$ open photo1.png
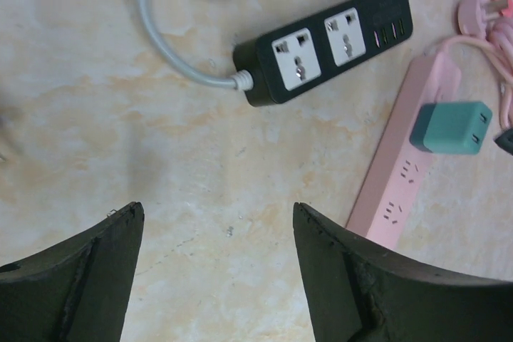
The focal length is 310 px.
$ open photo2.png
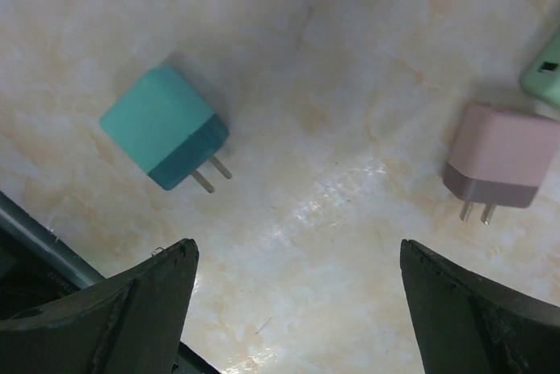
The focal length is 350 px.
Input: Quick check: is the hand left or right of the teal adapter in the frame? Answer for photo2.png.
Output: right
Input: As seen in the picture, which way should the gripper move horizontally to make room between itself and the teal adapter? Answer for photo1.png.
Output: left
